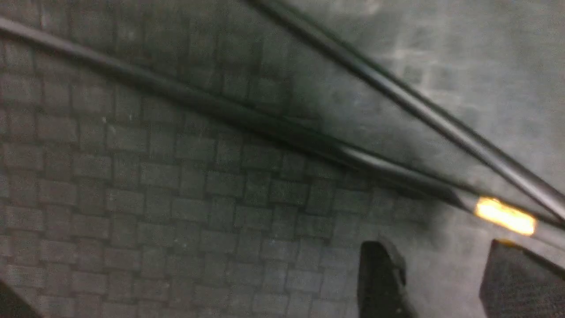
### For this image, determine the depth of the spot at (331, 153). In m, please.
About 0.131 metres.

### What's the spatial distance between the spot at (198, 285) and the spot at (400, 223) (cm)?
About 7.5 centimetres.

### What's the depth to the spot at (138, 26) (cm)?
About 12.0 centimetres.

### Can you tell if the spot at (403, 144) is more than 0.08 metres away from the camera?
Yep.

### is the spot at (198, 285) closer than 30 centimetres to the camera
Yep.

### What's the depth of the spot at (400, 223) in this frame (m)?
About 0.139 metres.

